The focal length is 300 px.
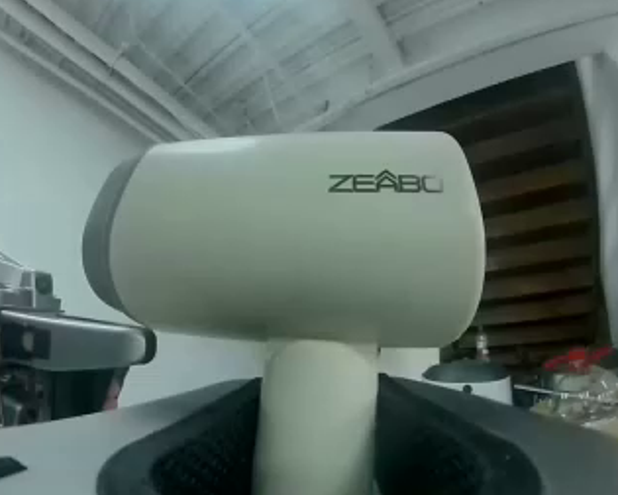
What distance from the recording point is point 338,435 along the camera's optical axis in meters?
0.080

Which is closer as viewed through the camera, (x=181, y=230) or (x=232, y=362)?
(x=181, y=230)

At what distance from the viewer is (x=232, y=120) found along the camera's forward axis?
2059mm

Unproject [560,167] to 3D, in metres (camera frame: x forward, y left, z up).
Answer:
(1.457, -1.559, 0.479)

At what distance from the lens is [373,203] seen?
0.079 m

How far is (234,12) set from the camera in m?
1.317

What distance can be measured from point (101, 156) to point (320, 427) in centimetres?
215.4

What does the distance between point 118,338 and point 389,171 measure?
187mm

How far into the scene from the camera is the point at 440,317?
0.082 meters

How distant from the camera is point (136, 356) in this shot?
16.8cm

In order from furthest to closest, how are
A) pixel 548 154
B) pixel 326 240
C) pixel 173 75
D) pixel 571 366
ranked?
pixel 173 75
pixel 548 154
pixel 571 366
pixel 326 240

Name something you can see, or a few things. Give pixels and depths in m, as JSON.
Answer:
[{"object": "cream hair dryer", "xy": [289, 248], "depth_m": 0.081}]

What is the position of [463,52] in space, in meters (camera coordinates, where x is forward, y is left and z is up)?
(1.151, -0.742, 0.934)

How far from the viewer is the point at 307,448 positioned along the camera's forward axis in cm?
7.9

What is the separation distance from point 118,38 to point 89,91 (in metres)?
0.389

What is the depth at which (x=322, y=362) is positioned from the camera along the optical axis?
8.6 centimetres

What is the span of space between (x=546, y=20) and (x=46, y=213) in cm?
274.8

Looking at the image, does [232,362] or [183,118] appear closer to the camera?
[183,118]
